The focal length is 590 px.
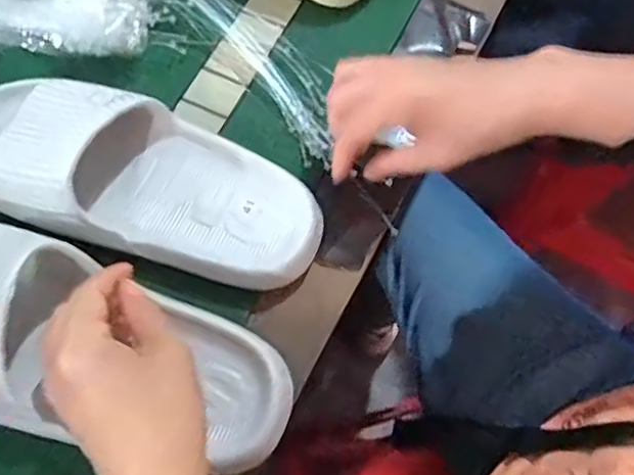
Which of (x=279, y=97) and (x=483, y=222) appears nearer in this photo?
(x=279, y=97)

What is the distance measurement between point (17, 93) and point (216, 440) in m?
0.268

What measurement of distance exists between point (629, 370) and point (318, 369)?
0.610m

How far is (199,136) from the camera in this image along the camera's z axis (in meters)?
0.394

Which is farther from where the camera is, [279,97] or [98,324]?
[279,97]

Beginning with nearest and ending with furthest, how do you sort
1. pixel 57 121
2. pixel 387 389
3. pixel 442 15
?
pixel 57 121, pixel 442 15, pixel 387 389

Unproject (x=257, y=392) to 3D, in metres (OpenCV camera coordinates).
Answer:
(-0.035, 0.088, 0.340)

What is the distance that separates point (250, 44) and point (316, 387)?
2.296ft

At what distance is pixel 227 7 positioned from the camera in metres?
0.435

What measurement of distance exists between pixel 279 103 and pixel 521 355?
29.1 cm

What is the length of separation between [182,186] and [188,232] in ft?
0.110

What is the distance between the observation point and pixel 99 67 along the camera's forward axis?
0.426m

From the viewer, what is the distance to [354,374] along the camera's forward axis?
40.82 inches

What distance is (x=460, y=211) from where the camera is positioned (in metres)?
0.609

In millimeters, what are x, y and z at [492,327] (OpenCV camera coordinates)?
(150, 76, 518)

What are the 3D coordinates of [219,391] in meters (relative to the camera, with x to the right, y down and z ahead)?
(-0.057, 0.089, 0.345)

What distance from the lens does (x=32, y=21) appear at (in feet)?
1.368

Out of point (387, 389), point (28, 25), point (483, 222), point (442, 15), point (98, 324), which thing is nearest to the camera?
point (98, 324)

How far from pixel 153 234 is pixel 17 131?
0.113 metres

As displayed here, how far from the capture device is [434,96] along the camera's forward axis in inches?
13.10

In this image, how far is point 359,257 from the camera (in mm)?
391

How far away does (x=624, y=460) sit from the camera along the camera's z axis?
35.6 cm

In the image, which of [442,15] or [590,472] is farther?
[442,15]
